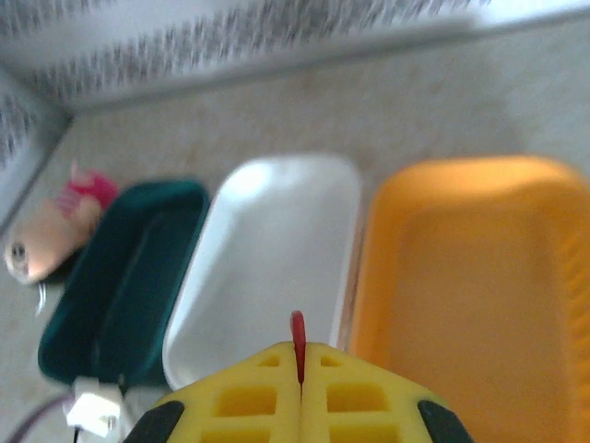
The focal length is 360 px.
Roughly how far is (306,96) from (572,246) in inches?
14.81

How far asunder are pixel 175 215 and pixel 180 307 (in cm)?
18.5

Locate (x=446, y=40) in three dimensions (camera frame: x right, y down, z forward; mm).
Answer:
(201, -246, 477)

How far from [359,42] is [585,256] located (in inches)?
15.77

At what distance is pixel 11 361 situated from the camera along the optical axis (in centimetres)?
48.7

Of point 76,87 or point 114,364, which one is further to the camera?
point 76,87

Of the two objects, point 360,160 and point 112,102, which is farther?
point 112,102

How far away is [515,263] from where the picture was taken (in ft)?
1.015

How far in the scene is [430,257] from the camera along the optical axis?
0.340m

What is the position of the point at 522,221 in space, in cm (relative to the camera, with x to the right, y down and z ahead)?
(20.4, -0.3, 32.3)

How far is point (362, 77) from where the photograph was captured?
0.500 meters

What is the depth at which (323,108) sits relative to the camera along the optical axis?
1.639 feet

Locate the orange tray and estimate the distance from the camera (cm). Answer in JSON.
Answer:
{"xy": [479, 277], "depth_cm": 31.5}

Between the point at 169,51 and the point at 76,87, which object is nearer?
the point at 169,51

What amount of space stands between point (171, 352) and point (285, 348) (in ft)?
0.912

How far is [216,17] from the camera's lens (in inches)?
20.76

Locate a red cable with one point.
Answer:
(298,330)

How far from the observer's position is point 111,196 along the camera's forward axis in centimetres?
53.0

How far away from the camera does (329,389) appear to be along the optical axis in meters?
0.070
